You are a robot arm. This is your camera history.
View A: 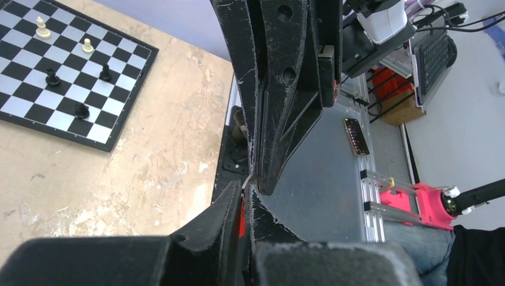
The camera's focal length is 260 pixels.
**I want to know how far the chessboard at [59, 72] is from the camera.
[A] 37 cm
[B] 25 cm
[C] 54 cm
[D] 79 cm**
[C] 54 cm

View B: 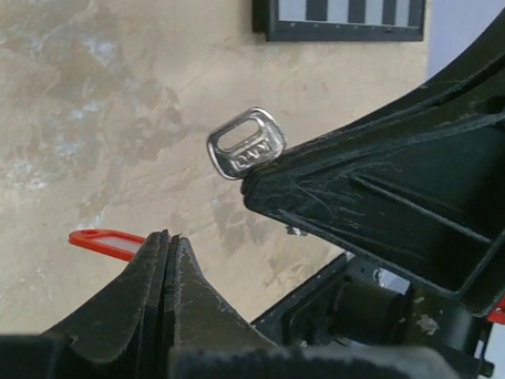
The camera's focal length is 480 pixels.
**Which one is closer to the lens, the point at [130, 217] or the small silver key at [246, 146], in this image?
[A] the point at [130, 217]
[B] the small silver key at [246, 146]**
[B] the small silver key at [246, 146]

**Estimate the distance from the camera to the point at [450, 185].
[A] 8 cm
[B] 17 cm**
[B] 17 cm

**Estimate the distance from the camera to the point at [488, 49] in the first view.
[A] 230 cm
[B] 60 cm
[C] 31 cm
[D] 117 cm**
[A] 230 cm

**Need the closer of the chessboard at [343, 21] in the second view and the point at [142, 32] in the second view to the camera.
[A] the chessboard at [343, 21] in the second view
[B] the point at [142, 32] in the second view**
[B] the point at [142, 32] in the second view

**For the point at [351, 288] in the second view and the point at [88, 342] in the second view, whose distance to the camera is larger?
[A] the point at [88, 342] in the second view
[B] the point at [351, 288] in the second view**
[B] the point at [351, 288] in the second view

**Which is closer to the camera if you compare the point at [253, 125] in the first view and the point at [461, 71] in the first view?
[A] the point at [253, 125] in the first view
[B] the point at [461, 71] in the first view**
[A] the point at [253, 125] in the first view

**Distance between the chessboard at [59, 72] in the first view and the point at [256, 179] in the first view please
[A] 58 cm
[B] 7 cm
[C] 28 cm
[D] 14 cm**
[A] 58 cm

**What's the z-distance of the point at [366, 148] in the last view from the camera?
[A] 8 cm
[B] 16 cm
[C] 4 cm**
[B] 16 cm

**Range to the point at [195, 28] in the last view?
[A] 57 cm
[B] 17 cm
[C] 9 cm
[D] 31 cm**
[D] 31 cm

